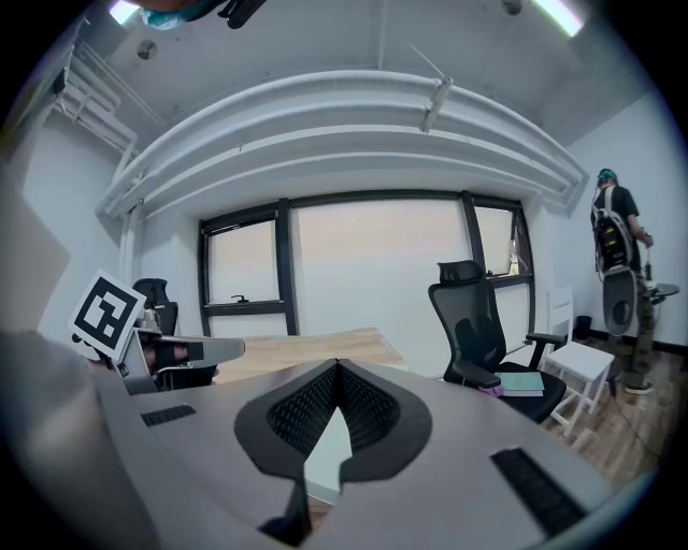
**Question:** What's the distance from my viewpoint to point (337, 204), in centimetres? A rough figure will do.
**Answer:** 126

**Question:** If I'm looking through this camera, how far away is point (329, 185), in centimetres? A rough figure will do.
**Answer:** 110

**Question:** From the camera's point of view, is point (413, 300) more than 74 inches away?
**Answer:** no

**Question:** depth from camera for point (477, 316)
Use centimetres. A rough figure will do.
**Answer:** 77

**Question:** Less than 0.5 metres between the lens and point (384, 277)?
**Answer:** no

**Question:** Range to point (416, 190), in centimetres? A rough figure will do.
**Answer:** 120

